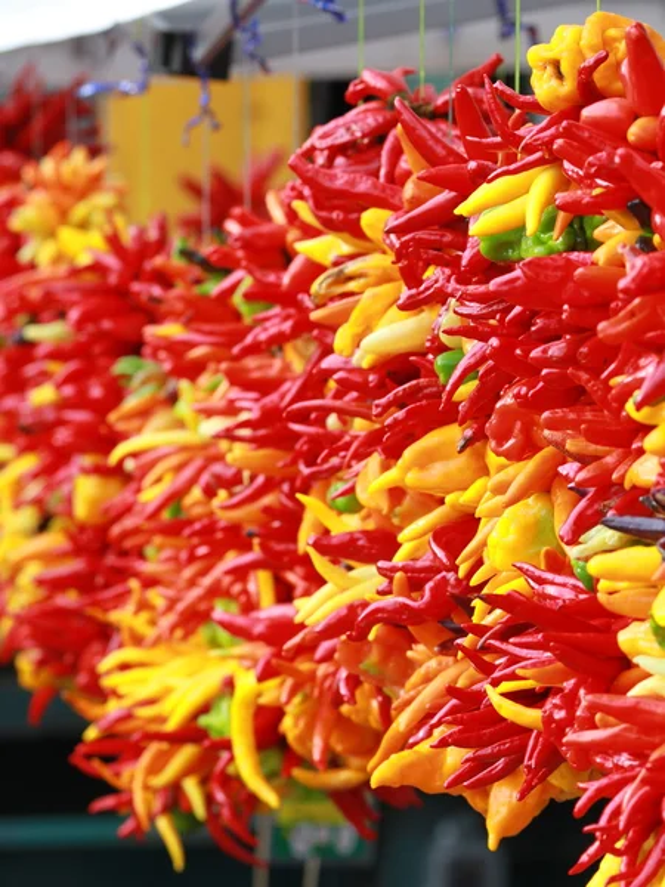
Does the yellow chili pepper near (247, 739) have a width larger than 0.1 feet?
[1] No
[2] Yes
[1] No
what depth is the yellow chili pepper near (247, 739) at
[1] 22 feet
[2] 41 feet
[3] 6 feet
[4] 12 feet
[3] 6 feet
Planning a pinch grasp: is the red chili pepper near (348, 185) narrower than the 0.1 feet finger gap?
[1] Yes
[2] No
[1] Yes
